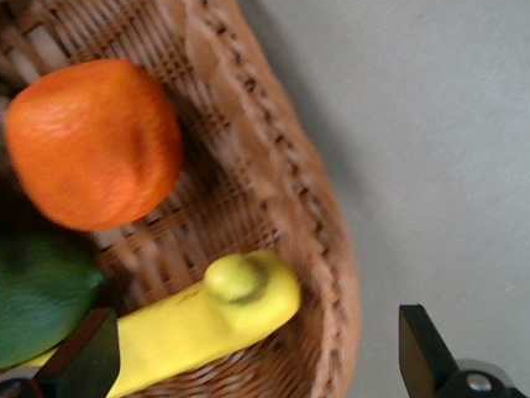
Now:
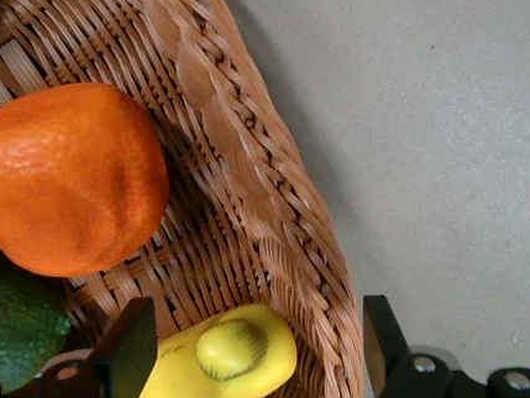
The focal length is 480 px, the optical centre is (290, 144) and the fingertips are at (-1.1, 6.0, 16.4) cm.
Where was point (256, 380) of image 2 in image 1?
[262, 310]
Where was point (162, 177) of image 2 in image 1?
[176, 140]
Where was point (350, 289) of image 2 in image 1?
[343, 232]
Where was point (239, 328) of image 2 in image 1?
[243, 259]
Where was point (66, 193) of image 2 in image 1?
[91, 152]
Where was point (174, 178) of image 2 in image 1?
[188, 145]
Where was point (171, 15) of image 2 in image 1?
out of view
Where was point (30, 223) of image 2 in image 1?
[62, 178]
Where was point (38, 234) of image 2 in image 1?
[69, 188]
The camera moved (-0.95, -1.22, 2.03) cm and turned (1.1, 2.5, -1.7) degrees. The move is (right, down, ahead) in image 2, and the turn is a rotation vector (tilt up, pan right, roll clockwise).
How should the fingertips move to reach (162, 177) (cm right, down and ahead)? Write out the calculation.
In image 1: (176, 140)
Lens distortion: small
With the camera's turn undone = (176, 140) rotated by (-1.1, -2.5, 1.7) degrees = (154, 145)
Parallax in y = 145 - 177 = -32 px
Pixels from centre = 145 - 144 = 1 px
Depth = (focal length × move down - pixels from centre × move ahead) / parallax = (480 × (-1.22) - 1 × 2.03) / (-32) = (-585.6 - 2.03) / (-32) = -587.63 / (-32) = 18.4 cm
Right of the camera = (x - centre x) × depth / focal length = (162 - 290) × 18.4 / 480 = -4.9 cm
Down from the camera = (y - centre y) × depth / focal length = (177 - 144) × 18.4 / 480 = 1.3 cm
From the fingertips = (right, down, depth) - fingertips = (-4.9, 1.3, 18.4) - (-1.1, 6.0, 16.4) = (-3.8, -4.7, 2.0) cm
Between the fingers? no
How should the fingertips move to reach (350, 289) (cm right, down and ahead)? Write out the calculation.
In image 1: (343, 232)
Lens distortion: small
With the camera's turn undone = (343, 232) rotated by (-1.1, -2.5, 1.7) degrees = (319, 242)
Parallax in y = 242 - 289 = -47 px
Pixels from centre = 242 - 144 = 98 px
Depth = (focal length × move down - pixels from centre × move ahead) / parallax = (480 × (-1.22) - 98 × 2.03) / (-47) = (-585.6 - 198.94) / (-47) = -784.54 / (-47) = 16.7 cm
Right of the camera = (x - centre x) × depth / focal length = (350 - 290) × 16.7 / 480 = 2.1 cm
Down from the camera = (y - centre y) × depth / focal length = (289 - 144) × 16.7 / 480 = 5.0 cm
From the fingertips = (right, down, depth) - fingertips = (2.1, 5.0, 16.7) - (-1.1, 6.0, 16.4) = (3.2, -1.0, 0.3) cm
Between the fingers? maybe
